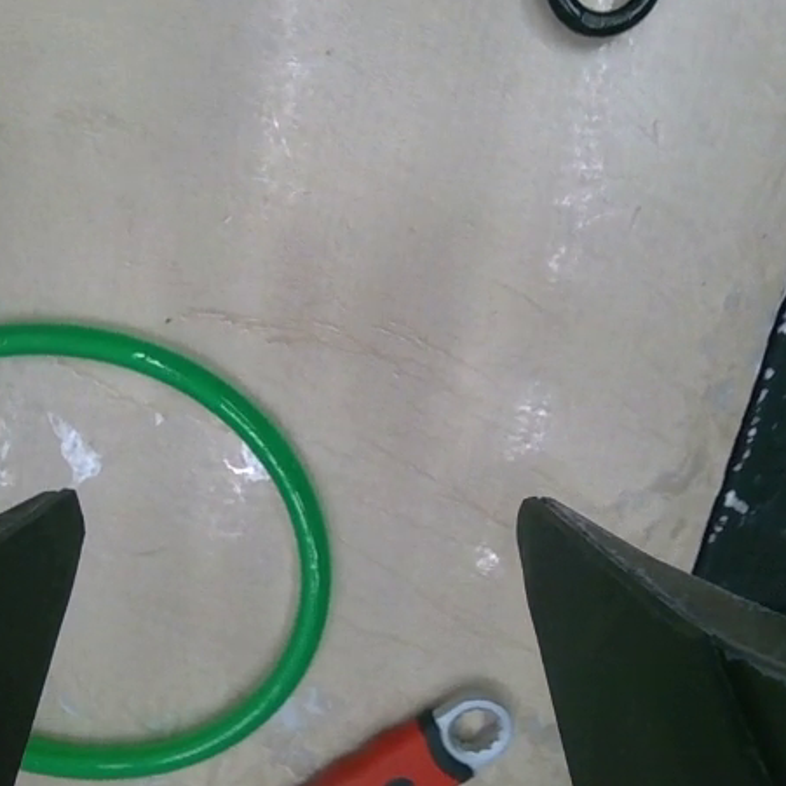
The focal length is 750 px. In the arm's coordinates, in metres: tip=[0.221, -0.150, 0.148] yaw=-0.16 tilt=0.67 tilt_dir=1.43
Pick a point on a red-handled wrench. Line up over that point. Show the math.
Red-handled wrench: at (426, 755)
Where the gripper would land: (319, 394)
Offset right in the image ≈ 0.044 m
Offset up in the image ≈ -0.146 m
Image right, in the arm's axes = (cos(yaw), sin(yaw)) = (cos(-0.16), sin(-0.16)) = (0.987, -0.159)
Image up, in the arm's axes = (-sin(yaw), cos(yaw)) = (0.159, 0.987)
Move = offset right × image right + offset up × image up = 0.044 × (0.987, -0.159) + (-0.146) × (0.159, 0.987) = (0.020, -0.151) m
New position = tip + move = (0.221, -0.150) + (0.020, -0.151) = (0.241, -0.301) m
Length of the move = √(0.020² + (-0.151)²) = 0.152 m
Already lined up (within 0.02 m)? 0.152 ≥ 0.02, so no
